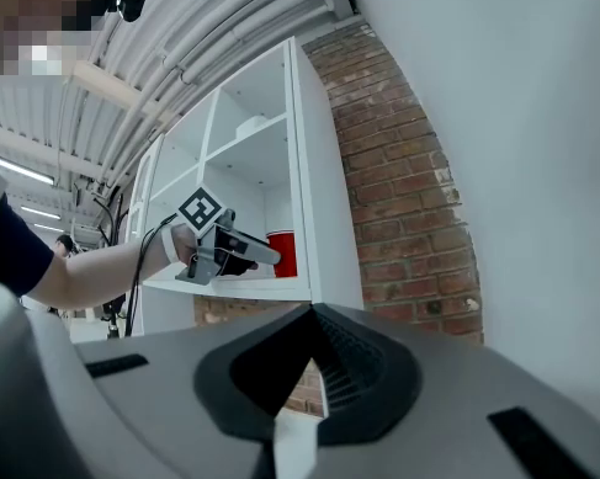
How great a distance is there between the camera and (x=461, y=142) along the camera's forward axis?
30.6 centimetres

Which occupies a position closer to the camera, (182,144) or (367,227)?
(367,227)

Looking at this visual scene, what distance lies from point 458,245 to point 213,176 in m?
0.680

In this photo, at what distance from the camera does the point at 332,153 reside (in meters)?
0.422

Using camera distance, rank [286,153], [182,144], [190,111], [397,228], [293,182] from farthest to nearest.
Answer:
1. [182,144]
2. [190,111]
3. [397,228]
4. [286,153]
5. [293,182]

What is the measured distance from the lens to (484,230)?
308 millimetres

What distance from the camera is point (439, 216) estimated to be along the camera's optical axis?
1.419 ft

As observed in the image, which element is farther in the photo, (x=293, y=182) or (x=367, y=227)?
(x=367, y=227)

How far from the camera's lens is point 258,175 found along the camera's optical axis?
1.728 ft

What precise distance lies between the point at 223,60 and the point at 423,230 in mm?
1500

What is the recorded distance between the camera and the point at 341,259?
342 mm

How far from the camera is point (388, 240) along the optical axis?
0.498 m

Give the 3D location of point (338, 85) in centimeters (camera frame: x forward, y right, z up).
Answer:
(62.5, 15.7, 65.5)

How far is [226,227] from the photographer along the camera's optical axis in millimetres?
320

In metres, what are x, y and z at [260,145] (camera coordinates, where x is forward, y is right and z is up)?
(0.392, -0.094, 0.213)

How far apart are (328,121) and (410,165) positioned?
283 millimetres

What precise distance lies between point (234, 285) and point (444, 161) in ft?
2.059

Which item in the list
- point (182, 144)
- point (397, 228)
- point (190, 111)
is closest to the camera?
point (397, 228)

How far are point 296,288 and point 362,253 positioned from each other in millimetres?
331

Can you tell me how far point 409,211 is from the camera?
0.474m

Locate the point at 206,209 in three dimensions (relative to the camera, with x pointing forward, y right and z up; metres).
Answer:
(0.282, -0.151, 0.045)

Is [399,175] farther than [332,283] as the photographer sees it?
Yes

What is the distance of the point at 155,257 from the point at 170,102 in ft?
5.040
